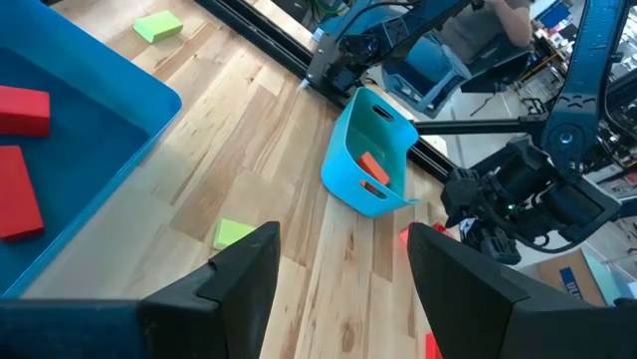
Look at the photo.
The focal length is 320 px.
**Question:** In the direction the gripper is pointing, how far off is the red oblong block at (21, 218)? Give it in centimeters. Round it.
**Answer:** 12

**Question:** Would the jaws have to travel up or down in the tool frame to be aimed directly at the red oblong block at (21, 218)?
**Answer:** down

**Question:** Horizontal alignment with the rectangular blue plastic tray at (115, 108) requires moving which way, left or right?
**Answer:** left

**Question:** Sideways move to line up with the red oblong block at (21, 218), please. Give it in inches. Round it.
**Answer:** 9 to the left

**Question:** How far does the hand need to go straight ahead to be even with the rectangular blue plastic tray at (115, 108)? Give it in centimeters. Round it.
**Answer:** 25

